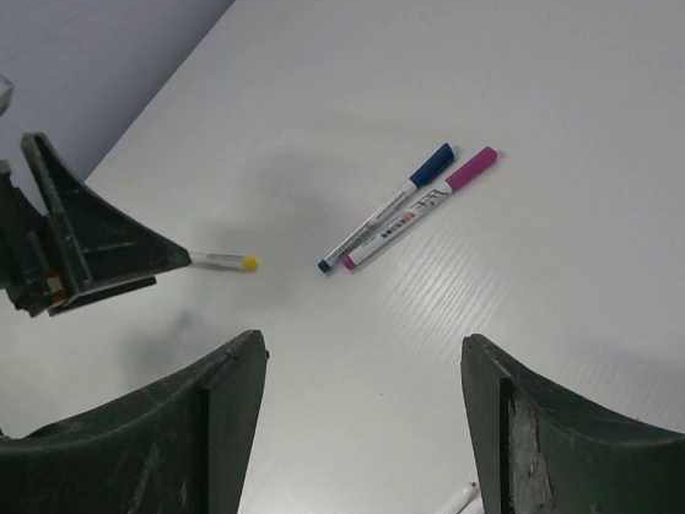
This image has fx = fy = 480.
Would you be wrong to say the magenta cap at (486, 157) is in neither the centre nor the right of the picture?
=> yes
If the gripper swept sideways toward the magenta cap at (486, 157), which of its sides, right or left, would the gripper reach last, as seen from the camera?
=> right
